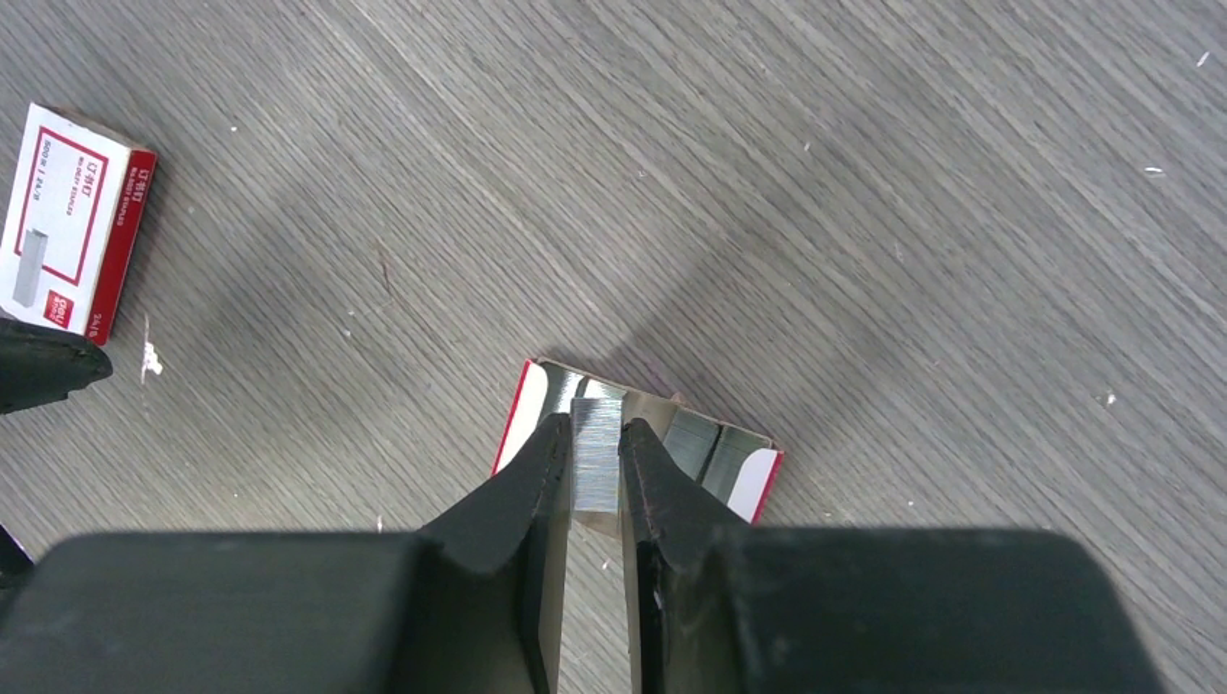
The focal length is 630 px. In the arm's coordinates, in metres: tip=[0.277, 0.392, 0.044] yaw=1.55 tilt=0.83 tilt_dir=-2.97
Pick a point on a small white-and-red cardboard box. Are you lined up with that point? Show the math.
Small white-and-red cardboard box: pixel (729, 459)
Spot straight below the gripper: (604, 421)
Offset right in the picture ≈ 0.032 m
Offset up in the picture ≈ -0.010 m
Picture right, in the arm's axes = (cos(yaw), sin(yaw)) = (cos(1.55), sin(1.55)) = (0.021, 1.000)
Picture up, in the arm's axes = (-sin(yaw), cos(yaw)) = (-1.000, 0.021)
Move = offset right * picture right + offset up * picture up = 0.032 * (0.021, 1.000) + (-0.010) * (-1.000, 0.021) = (0.011, 0.032) m
Goal = tip + move = (0.277, 0.392) + (0.011, 0.032) = (0.288, 0.424) m
Length of the move = sqrt(0.011^2 + 0.032^2) = 0.034 m
Lined up (within 0.02 m)? 0.034 >= 0.02, so no
